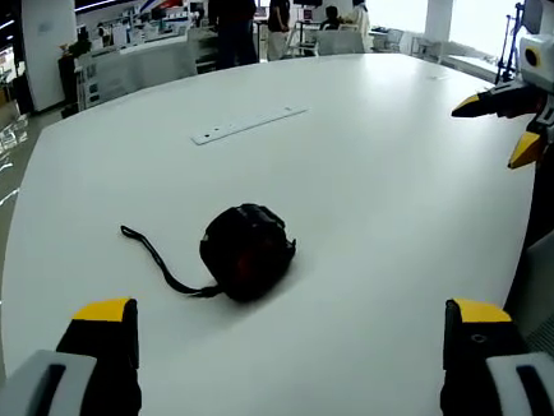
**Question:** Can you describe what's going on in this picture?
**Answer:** A rounded dark object with a wrist strap lies on a big pale table, with a long flat strip farther back. Gripper fingers reach in at the bottom corners, and another gripper is visible at the right. Behind the table is a bright office-like room with people, desks and chairs.

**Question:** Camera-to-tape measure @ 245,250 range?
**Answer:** 23.8cm

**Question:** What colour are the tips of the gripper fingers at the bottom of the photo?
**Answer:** Yellow

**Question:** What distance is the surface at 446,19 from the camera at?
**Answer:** 374.6cm

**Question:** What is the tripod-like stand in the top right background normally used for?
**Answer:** A stand like that normally holds a camera or other equipment steady.

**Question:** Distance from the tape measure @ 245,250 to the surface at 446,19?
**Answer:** 630.9cm

